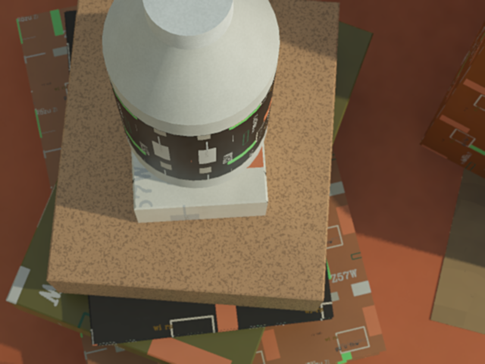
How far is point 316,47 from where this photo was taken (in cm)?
54.5

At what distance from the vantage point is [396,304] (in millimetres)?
635

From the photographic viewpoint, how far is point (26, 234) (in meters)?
0.640

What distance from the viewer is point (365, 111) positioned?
66.2 centimetres

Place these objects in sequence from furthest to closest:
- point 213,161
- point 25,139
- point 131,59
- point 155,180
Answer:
1. point 25,139
2. point 155,180
3. point 213,161
4. point 131,59

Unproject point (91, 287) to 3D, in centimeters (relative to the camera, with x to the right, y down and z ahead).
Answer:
(-7.2, 5.0, 53.0)

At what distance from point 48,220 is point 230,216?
4.30 inches

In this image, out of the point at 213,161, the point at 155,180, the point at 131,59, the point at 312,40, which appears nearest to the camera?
the point at 131,59

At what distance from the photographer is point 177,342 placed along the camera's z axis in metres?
0.563

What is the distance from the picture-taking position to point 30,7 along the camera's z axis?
0.672 meters

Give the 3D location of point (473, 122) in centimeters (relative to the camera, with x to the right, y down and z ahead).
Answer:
(12.0, -3.1, 58.3)

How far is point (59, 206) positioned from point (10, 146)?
14.1cm

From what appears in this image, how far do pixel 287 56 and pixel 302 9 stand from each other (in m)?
0.026

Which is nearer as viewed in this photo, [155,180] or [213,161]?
[213,161]

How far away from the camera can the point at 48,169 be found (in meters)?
0.623

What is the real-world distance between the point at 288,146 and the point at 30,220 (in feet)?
0.605

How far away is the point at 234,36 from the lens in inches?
15.10

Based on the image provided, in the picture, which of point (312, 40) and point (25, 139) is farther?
point (25, 139)

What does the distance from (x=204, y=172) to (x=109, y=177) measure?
0.248ft

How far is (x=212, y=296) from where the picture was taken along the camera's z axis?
53.1 cm

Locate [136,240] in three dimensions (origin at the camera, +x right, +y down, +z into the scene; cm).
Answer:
(-5.0, 2.7, 52.1)

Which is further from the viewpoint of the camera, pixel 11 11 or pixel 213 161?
pixel 11 11
